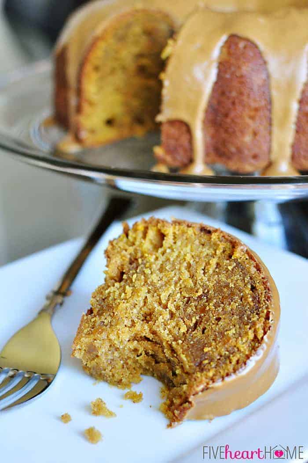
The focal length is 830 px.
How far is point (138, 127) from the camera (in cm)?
62.1
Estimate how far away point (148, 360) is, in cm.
35.7
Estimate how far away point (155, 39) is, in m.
0.580
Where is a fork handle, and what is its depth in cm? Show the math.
Location: (84, 252)
Endpoints: (40, 313), (122, 197)
Apparent size = √((122 - 40)² + (313 - 197)²) = 142 px
Actual size ≈ 7.5 cm
Distance = focal length × actual size / apparent size = 830 × 7.5 / 142 = 43.8 cm
